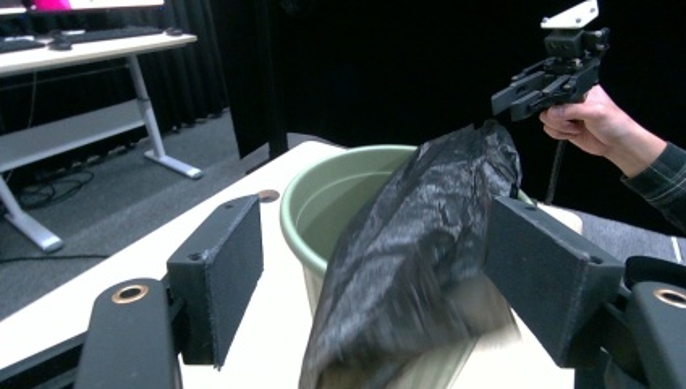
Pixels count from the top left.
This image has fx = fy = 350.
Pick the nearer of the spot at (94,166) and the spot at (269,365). the spot at (269,365)
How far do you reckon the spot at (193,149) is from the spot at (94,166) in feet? approx. 1.9 feet
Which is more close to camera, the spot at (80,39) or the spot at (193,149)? the spot at (80,39)
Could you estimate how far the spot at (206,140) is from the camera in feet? approx. 8.0 feet
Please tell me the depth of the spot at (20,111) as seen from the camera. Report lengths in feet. approx. 6.0 feet
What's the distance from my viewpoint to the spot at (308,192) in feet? approx. 1.1 feet
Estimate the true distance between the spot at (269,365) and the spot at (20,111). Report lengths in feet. approx. 7.5 feet
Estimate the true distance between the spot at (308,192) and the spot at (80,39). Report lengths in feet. approx. 6.5 feet
